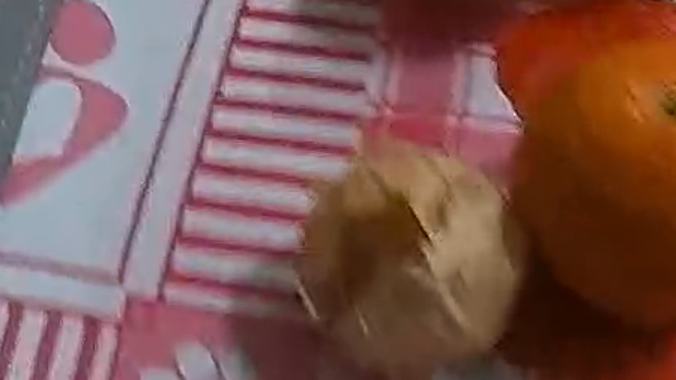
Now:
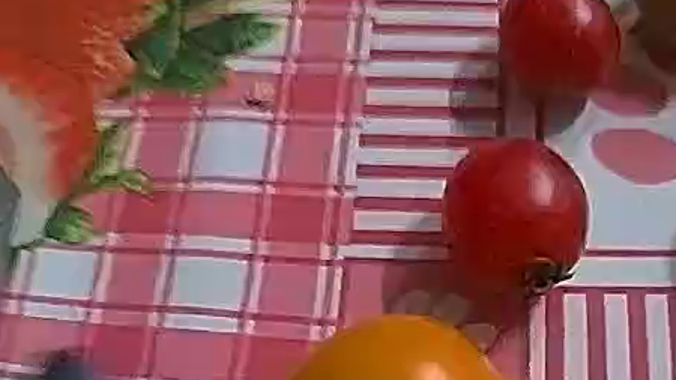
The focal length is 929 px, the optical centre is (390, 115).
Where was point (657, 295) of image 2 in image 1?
out of view
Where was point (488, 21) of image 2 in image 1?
out of view
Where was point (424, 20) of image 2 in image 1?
out of view
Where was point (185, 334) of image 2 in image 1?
out of view
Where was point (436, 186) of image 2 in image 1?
out of view
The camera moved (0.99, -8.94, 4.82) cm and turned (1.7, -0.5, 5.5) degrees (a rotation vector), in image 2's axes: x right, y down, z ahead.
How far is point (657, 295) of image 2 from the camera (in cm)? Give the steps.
In image 1: out of view, so can't triangulate
Estimated depth ~ 14.4 cm
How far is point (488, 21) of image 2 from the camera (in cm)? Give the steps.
In image 1: out of view, so can't triangulate
Estimated depth ~ 17.7 cm
